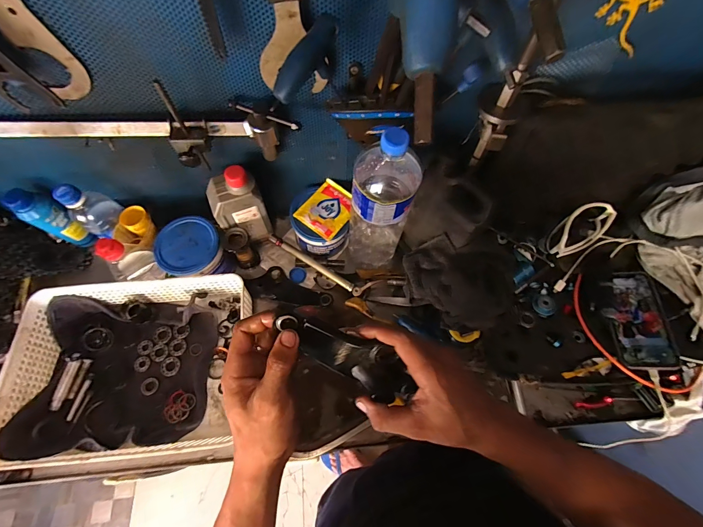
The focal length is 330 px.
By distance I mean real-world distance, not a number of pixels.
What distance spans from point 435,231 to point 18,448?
0.680 metres

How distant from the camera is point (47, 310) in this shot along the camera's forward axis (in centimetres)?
52.3

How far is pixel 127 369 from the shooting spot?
530mm

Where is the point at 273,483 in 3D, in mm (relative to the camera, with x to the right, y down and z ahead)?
(-70, 198, 296)

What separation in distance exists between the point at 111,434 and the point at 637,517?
0.633 meters

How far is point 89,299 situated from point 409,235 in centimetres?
55.6

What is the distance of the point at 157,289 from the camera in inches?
21.69

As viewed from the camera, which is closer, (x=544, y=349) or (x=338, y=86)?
(x=338, y=86)

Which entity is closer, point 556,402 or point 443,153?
point 443,153

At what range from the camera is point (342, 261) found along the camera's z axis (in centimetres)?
62.2

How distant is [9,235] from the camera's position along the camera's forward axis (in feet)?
1.902

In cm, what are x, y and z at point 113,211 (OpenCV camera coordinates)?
(-40.6, -8.9, 56.0)

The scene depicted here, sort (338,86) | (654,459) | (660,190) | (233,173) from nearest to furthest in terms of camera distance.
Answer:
(338,86) < (233,173) < (660,190) < (654,459)

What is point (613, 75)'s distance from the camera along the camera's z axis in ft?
1.484

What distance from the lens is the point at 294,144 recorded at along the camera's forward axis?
505mm

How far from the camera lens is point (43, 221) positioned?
0.519 meters

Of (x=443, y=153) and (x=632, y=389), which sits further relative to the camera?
(x=632, y=389)

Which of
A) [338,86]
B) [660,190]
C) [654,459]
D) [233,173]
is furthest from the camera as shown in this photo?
[654,459]

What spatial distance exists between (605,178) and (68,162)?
84.5 cm

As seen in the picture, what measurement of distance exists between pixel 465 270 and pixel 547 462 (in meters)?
0.271

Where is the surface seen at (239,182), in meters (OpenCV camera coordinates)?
(-0.166, -0.119, 0.485)

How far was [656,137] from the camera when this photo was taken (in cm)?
47.3

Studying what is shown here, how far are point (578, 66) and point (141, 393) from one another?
30.75 inches
